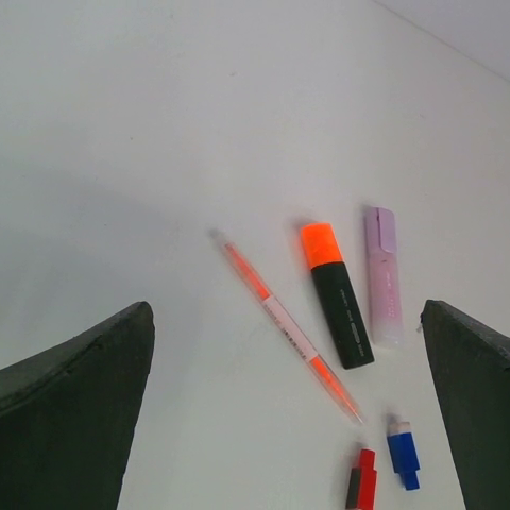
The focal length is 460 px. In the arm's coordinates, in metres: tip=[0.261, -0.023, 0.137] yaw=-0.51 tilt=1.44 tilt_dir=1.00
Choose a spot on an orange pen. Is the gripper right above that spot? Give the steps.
Orange pen: pixel (250, 276)
Spot straight below the gripper: (183, 401)
Gap right in the picture ≈ 0.033 m
Gap up in the picture ≈ 0.084 m
Picture right, in the arm's axes = (cos(yaw), sin(yaw)) = (cos(-0.51), sin(-0.51)) = (0.873, -0.488)
Picture up, in the arm's axes = (-sin(yaw), cos(yaw)) = (0.488, 0.873)
Move = gap right · picture right + gap up · picture up = 0.033 · (0.873, -0.488) + 0.084 · (0.488, 0.873) = (0.070, 0.057) m
New position = tip + move = (0.261, -0.023) + (0.070, 0.057) = (0.331, 0.034) m
Distance to move = √(0.070² + 0.057²) = 0.090 m
Lined up (within 0.02 m)? 0.090 ≥ 0.02, so no
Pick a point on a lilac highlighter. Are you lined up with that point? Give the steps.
Lilac highlighter: pixel (377, 217)
Spot straight below the gripper: (183, 401)
Gap right in the picture ≈ 0.137 m
Gap up in the picture ≈ 0.159 m
Picture right, in the arm's axes = (cos(yaw), sin(yaw)) = (cos(-0.51), sin(-0.51)) = (0.873, -0.488)
Picture up, in the arm's axes = (-sin(yaw), cos(yaw)) = (0.488, 0.873)
Move = gap right · picture right + gap up · picture up = 0.137 · (0.873, -0.488) + 0.159 · (0.488, 0.873) = (0.197, 0.072) m
New position = tip + move = (0.261, -0.023) + (0.197, 0.072) = (0.458, 0.049) m
Distance to move = √(0.197² + 0.072²) = 0.210 m
Lined up (within 0.02 m)? 0.210 ≥ 0.02, so no
